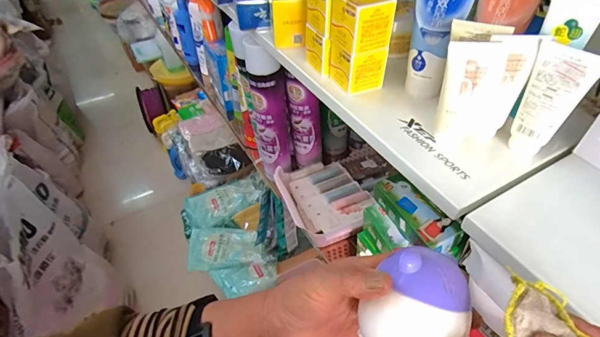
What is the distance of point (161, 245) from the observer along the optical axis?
1.854 meters

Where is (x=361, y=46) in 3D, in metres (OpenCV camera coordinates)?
(0.068, -0.136, 0.398)

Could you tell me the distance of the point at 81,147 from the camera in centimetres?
200.1

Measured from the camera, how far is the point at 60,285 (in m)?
1.081

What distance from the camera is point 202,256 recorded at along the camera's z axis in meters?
1.257

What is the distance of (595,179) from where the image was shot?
35.1 centimetres

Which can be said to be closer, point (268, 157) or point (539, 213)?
point (539, 213)

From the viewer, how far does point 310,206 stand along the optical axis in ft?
2.388

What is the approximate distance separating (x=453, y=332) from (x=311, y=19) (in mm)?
379

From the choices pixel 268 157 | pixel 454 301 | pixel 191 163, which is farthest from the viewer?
pixel 191 163

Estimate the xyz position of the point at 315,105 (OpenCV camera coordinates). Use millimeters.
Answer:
(30, -127, 720)

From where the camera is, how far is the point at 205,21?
0.997 meters

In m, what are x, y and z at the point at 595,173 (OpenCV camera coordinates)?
(0.289, 0.005, 0.349)

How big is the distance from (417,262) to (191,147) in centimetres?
139.6

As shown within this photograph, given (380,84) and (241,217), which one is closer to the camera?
(380,84)

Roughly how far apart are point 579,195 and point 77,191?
1954 mm

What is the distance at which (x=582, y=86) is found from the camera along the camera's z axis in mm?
298

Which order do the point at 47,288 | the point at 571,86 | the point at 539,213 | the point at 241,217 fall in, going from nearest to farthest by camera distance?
the point at 571,86 < the point at 539,213 < the point at 47,288 < the point at 241,217

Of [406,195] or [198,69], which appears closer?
[406,195]

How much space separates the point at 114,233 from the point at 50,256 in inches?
27.01

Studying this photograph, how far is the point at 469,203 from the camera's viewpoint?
1.063 ft

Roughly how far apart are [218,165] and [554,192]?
122.7 cm

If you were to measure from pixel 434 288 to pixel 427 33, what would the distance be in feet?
0.918
